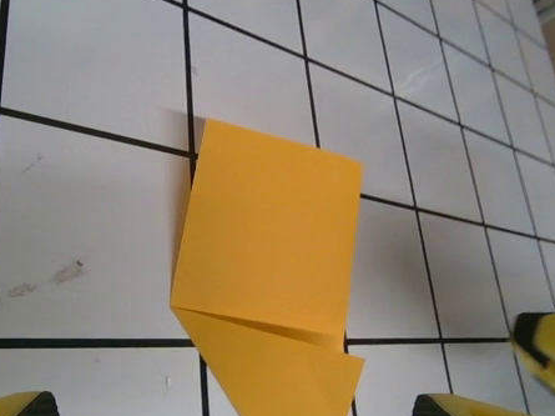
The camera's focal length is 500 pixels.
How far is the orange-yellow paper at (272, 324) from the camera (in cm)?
26.3
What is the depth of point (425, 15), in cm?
49.1
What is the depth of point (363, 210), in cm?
34.1
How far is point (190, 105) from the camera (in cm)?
27.8
